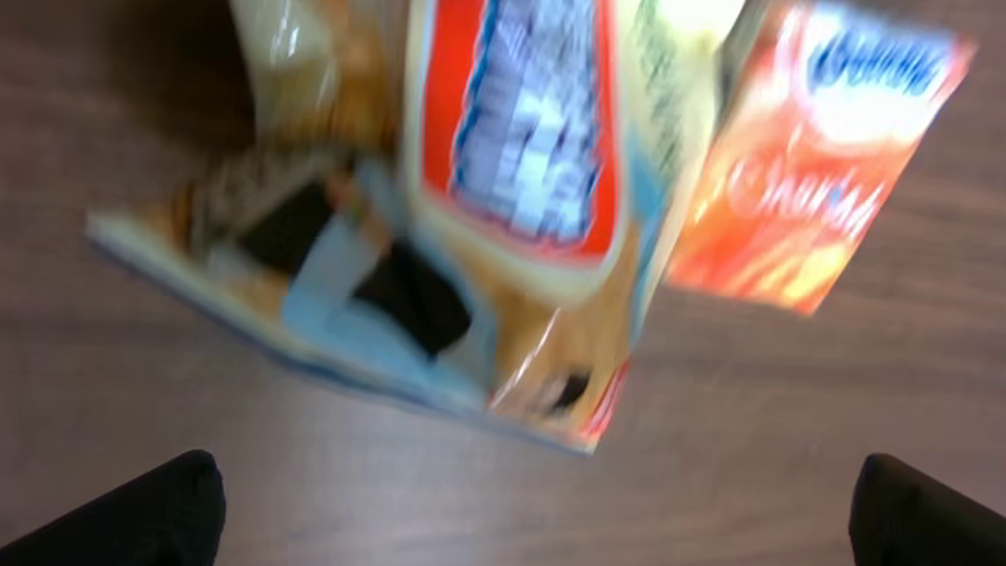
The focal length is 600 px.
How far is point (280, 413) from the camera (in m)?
0.198
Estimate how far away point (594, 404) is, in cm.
14.3
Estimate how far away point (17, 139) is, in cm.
14.2
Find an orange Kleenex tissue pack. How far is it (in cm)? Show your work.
Location: (844, 78)
Opposite edges: (774, 303), (860, 10)
Apparent span = √((860 − 774)² + (303 − 10)²) = 305 px
Physical span ≈ 7.3 cm
Depth = focal length × physical span ÷ apparent span = 600 × 7.3 ÷ 305 = 14.4 cm
